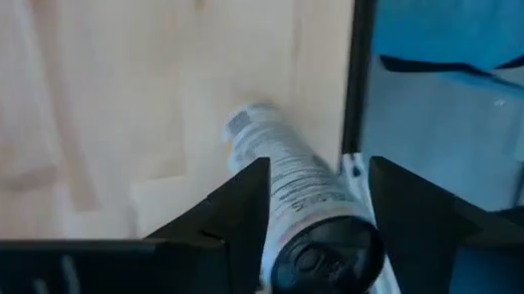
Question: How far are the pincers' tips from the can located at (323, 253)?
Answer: 4.4 centimetres

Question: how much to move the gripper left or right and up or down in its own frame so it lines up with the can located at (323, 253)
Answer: right by 0.2 centimetres and down by 4.3 centimetres

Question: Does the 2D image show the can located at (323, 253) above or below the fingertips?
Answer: below

